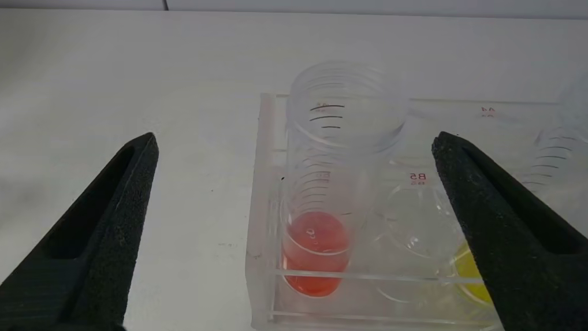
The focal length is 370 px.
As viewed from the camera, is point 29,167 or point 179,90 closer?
point 29,167

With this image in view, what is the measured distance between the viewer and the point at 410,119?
263 millimetres

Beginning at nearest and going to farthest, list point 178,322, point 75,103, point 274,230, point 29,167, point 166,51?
point 178,322, point 274,230, point 29,167, point 75,103, point 166,51

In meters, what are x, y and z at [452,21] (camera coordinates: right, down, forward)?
(0.138, -0.126, 0.330)

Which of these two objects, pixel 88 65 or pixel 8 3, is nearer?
pixel 88 65

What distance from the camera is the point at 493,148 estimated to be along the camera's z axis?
251 mm

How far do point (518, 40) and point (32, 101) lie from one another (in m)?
0.389

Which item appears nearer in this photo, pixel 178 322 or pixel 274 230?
pixel 178 322

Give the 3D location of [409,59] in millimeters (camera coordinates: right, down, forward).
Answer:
(91, -84, 299)

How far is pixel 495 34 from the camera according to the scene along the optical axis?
323 mm

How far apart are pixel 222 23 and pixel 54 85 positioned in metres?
0.145

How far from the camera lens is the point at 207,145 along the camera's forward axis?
0.245 metres

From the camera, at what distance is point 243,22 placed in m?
0.321

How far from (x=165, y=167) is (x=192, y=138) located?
28mm

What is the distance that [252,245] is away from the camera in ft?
0.667

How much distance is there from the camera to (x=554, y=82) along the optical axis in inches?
11.48

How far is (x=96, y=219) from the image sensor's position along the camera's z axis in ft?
0.271

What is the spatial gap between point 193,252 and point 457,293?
0.138 meters

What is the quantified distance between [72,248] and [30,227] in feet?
0.548

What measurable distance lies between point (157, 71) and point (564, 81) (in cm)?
31.1

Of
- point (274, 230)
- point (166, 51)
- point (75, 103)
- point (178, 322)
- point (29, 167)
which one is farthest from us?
point (166, 51)

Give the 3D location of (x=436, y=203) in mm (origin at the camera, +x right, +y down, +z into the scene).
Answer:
(82, 22, 222)

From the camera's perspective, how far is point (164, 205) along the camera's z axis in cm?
21.8
